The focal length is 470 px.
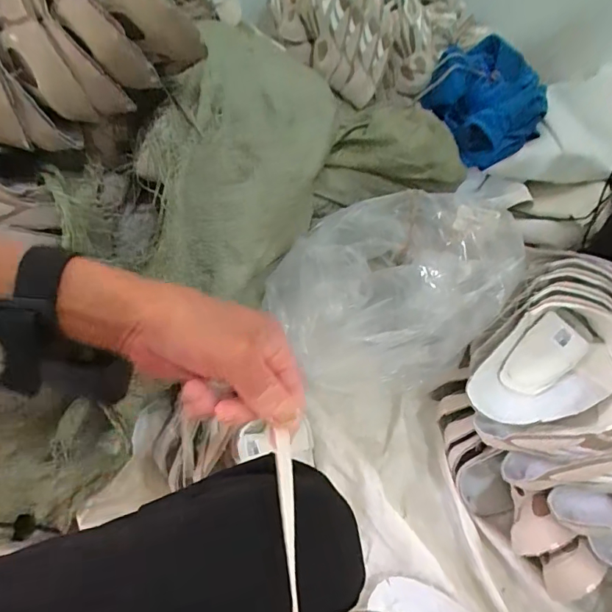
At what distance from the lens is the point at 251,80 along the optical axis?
678 mm

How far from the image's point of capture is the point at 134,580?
0.274m

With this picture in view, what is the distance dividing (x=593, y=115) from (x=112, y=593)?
1.340m

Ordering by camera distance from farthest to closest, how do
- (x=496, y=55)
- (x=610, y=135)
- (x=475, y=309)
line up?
(x=496, y=55) > (x=610, y=135) > (x=475, y=309)

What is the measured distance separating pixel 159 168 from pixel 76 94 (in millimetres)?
116

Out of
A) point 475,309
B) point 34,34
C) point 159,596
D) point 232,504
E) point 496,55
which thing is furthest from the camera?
point 496,55

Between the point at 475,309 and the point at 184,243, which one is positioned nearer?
the point at 184,243

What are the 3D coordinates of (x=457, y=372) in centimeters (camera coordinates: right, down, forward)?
(23.7, 10.4, 73.8)

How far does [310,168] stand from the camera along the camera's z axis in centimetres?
62.1

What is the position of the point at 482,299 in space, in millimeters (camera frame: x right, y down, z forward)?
(258, -10, 687)

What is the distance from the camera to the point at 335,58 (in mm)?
1085

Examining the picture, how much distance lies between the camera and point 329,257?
822mm

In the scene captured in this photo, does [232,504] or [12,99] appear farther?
[12,99]

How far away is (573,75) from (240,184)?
51.41 inches

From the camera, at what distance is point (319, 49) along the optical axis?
1081 mm

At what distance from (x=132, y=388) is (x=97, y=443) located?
11.4 centimetres

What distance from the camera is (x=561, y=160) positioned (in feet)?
3.736

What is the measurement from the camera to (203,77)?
0.516m

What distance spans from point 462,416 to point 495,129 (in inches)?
29.82

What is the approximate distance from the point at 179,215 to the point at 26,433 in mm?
354

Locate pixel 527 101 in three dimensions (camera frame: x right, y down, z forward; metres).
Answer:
(0.532, -0.489, 1.128)

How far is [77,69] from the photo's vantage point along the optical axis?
419mm

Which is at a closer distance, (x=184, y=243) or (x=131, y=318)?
(x=131, y=318)
